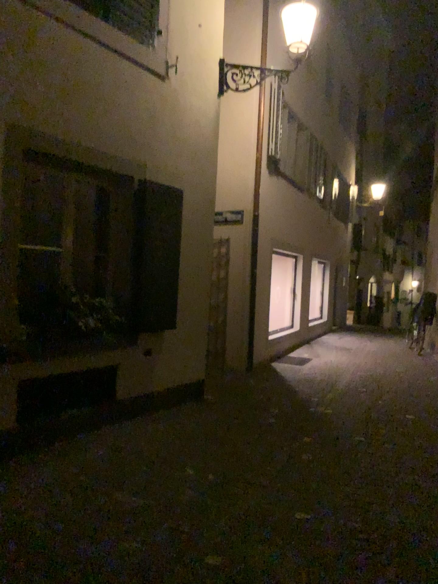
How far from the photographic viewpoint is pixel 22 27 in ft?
12.1

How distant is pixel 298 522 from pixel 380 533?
507 mm

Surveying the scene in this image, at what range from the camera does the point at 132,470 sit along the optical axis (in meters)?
3.72

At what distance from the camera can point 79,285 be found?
4227mm

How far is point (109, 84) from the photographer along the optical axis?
4.48 m

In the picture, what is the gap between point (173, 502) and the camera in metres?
3.33

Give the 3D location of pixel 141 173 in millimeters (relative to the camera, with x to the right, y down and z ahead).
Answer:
(-770, -1127, 4914)

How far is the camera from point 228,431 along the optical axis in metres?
4.73

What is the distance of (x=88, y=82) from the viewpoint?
14.0ft

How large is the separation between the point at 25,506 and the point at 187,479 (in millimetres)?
1155

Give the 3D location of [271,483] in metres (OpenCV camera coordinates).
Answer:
(0.40, 1.50, 3.71)

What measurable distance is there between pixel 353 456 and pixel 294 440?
22.5 inches

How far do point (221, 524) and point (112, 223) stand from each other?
291 cm

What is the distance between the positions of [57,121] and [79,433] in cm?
268

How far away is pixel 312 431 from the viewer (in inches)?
190

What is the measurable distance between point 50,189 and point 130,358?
181 centimetres

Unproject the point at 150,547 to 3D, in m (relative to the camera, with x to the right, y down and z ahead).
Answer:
(-0.39, 1.50, 2.81)

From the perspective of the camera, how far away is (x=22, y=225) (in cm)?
384
